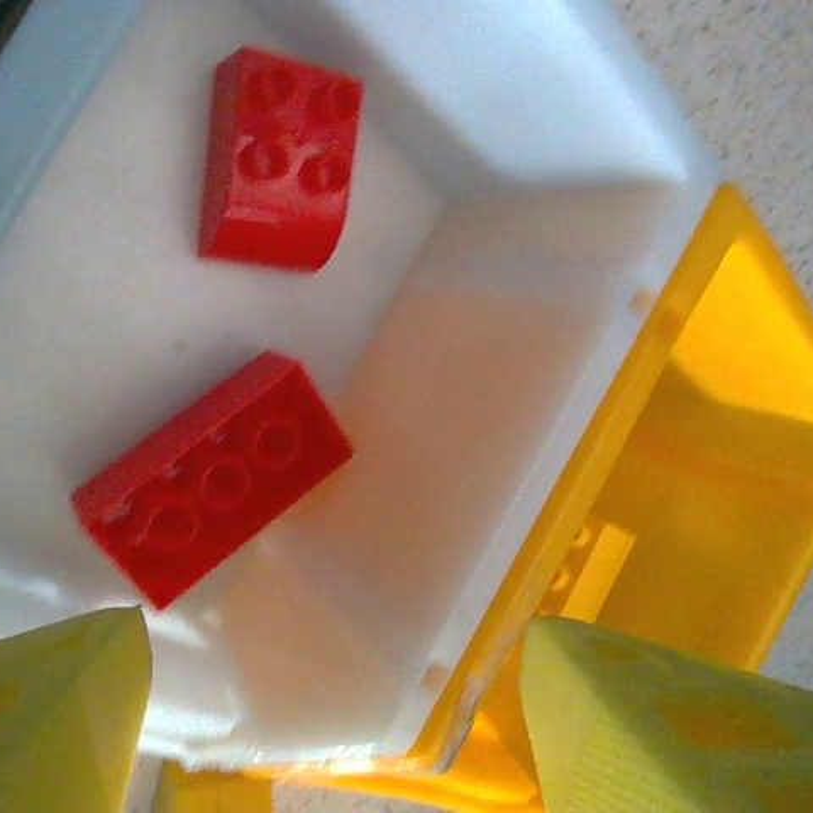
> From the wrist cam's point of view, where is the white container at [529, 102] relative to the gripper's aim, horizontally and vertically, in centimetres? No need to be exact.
right: 4 cm, then up: 7 cm
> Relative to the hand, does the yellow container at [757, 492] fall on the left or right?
right
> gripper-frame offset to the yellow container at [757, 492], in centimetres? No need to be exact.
right: 14 cm, then down: 5 cm, then forward: 11 cm
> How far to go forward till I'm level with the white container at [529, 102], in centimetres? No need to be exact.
approx. 9 cm
